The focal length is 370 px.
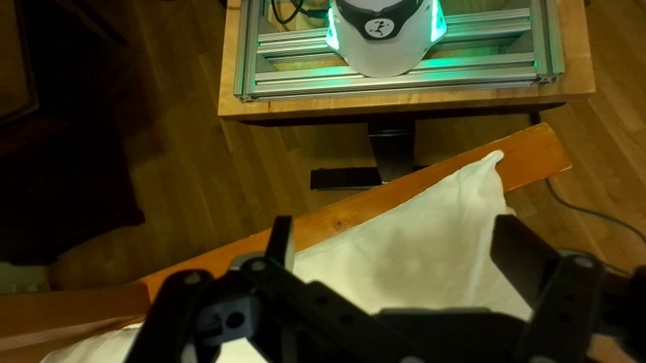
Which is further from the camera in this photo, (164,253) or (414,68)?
(164,253)

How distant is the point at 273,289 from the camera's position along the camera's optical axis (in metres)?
0.10

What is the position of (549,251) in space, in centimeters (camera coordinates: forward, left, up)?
(12.7, -7.7, -2.3)

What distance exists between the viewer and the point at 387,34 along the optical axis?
49.0cm

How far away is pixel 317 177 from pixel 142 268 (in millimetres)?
853

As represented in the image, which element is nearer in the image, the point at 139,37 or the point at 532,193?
the point at 532,193

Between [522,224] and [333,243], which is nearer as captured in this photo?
[522,224]

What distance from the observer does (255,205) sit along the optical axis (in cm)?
152.0

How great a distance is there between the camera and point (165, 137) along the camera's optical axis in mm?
1682

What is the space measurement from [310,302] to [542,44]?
0.61 meters

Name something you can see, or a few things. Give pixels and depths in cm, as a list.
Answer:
- pillow (404, 262): 37.8 cm

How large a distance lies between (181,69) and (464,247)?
1707mm

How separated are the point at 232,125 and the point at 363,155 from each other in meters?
0.60

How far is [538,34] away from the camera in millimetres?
557

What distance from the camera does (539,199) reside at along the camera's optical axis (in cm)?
135.3

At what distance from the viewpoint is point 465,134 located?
4.628 feet

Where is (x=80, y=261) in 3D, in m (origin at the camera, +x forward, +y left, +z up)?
(1.644, 1.085, -0.347)

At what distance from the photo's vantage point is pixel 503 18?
57.5 centimetres
